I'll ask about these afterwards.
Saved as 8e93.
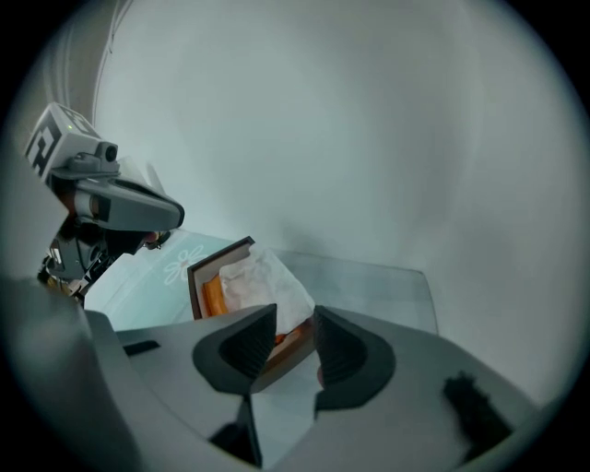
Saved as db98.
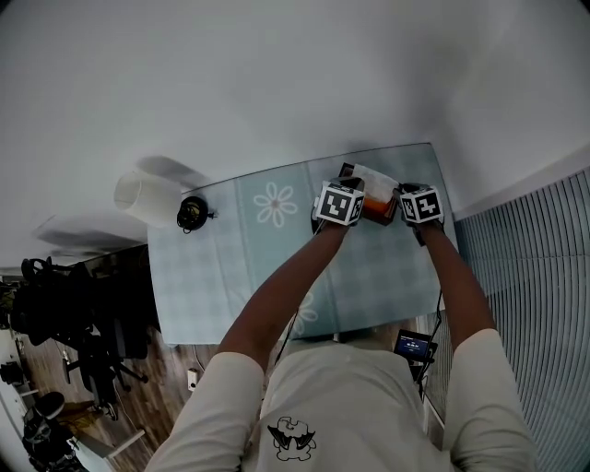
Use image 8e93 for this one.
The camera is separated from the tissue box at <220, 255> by 0.23 meters.
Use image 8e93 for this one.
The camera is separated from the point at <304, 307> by 0.14 meters.
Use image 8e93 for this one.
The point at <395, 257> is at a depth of 0.25 meters.
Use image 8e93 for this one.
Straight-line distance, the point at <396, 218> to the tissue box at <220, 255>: 0.32 meters.
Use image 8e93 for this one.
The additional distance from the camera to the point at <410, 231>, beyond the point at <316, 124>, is 0.04 meters.
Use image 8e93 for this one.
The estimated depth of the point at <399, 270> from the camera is 0.26 meters.
